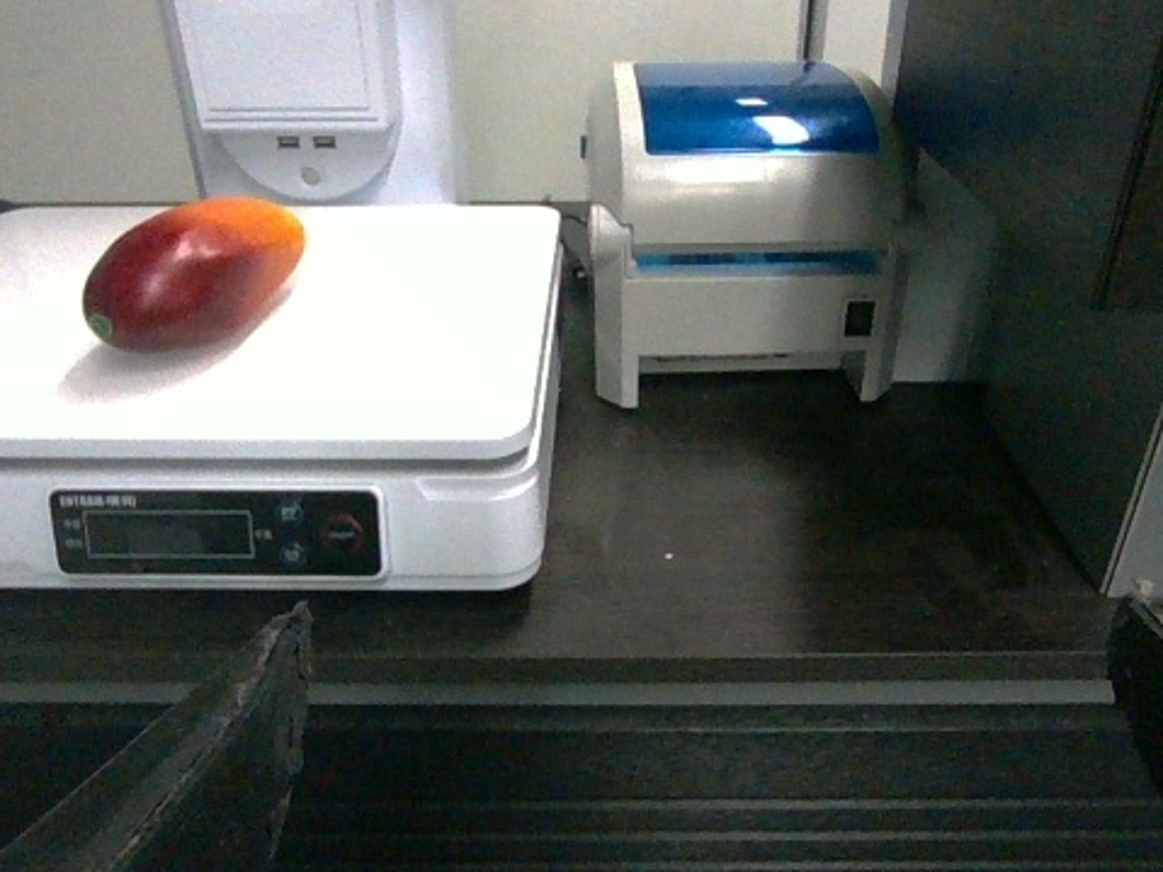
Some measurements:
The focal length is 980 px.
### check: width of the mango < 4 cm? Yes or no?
No

